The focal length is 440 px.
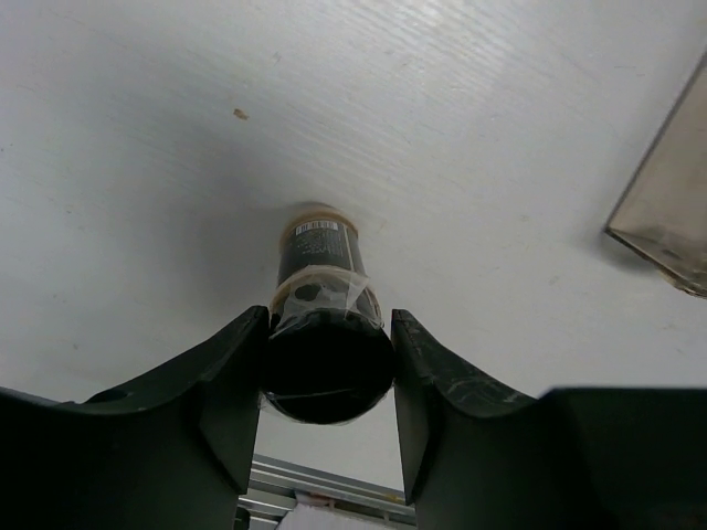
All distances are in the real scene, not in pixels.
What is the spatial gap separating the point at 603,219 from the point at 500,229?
0.199 feet

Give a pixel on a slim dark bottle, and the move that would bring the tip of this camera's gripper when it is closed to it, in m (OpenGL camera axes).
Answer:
[318, 260], offset (-0.005, 0.020, -0.016)

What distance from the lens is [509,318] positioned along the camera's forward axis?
270 mm

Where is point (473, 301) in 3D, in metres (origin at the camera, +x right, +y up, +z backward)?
(0.077, -0.020, -0.262)

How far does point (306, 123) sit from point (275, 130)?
15 millimetres

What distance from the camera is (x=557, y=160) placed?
22.5cm

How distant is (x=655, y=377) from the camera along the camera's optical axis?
0.308 m

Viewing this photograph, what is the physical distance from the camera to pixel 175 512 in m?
0.073

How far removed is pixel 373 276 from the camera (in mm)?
246

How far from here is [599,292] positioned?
0.268 metres

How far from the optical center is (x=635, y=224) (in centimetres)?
24.7

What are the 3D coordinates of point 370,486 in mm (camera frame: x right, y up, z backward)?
(20, -168, -333)

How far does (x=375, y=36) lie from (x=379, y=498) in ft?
1.062

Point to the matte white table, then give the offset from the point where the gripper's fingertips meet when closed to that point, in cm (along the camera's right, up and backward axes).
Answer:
(475, 133), offset (7.0, 8.4, -6.5)

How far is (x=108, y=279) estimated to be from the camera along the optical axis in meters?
0.231

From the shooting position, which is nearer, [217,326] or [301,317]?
[301,317]

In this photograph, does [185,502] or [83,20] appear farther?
[83,20]

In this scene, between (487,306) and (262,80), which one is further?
(487,306)

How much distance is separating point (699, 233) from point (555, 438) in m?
0.291
